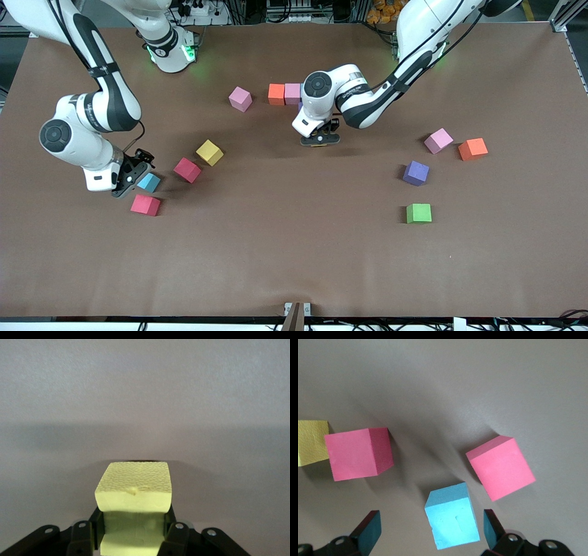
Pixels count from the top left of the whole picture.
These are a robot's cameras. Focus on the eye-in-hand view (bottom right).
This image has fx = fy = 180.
What is the depth value of the light-blue foam cube at (452, 520)?
It's roughly 21.9 centimeters from the lens.
What's the depth of the point at (513, 377) in this frame?
24.6 centimeters, roughly.
Would you say the point at (474, 389) lies more than 50 centimeters from where the camera is?
No
How far does the point at (352, 495) lie from the point of view of this shot?
It's 28.5 centimeters away.
What is the depth value of the point at (581, 358)?
It's roughly 23.8 centimeters from the lens.
Depth reading at the point at (316, 376)?
It's roughly 26.1 centimeters from the lens.
How far does the camera sit from the point at (569, 507)?
Roughly 26.6 centimeters from the viewpoint.
